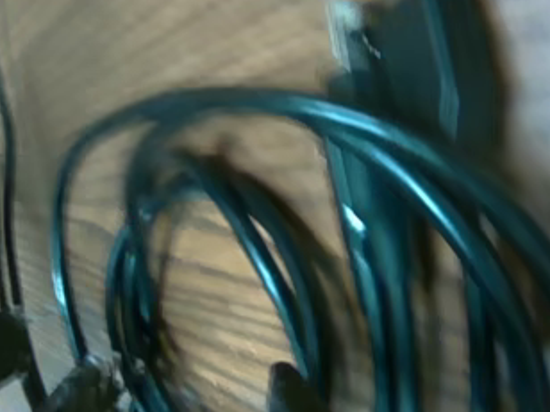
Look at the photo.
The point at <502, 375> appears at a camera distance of 0.106 metres.
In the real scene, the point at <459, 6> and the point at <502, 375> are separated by 0.063 metres, point to point.
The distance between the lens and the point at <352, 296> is 0.127 metres.
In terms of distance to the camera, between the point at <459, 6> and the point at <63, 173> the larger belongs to the point at <63, 173>.
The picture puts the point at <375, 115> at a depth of 0.107 metres.
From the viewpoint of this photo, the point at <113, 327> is 0.183 metres away.
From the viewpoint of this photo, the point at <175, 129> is 0.160 metres away.
